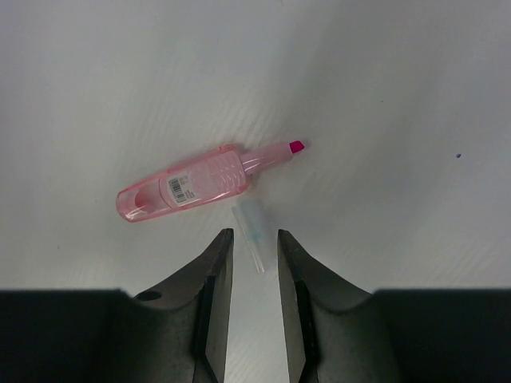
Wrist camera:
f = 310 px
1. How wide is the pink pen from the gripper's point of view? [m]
0.025
